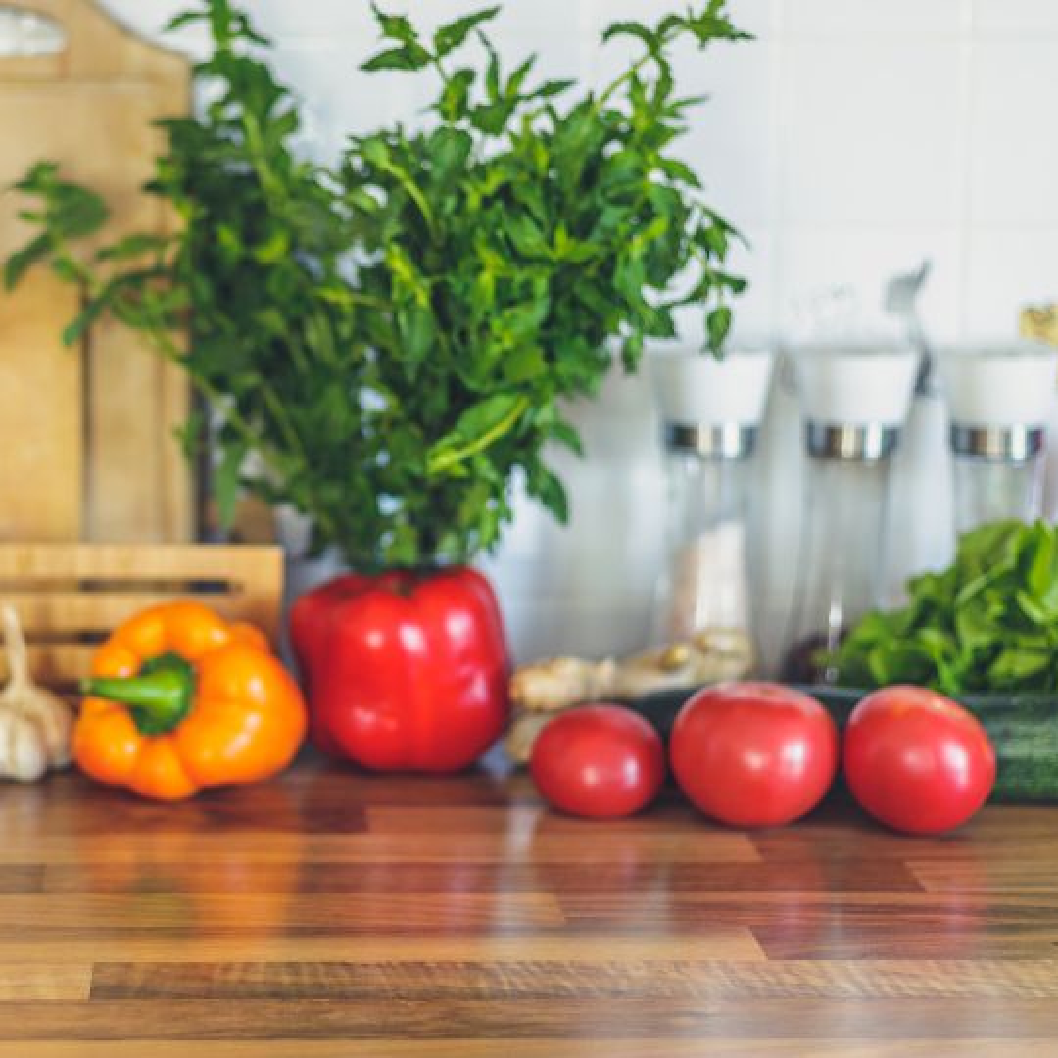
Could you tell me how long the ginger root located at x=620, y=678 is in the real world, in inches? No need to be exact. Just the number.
4
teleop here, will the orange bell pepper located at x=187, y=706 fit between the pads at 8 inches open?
Yes
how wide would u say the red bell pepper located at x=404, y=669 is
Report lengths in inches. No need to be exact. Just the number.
4
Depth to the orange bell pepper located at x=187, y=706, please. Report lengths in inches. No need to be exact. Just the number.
45
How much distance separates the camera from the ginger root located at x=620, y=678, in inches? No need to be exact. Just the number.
48
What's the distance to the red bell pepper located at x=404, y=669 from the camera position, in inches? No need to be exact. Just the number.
47
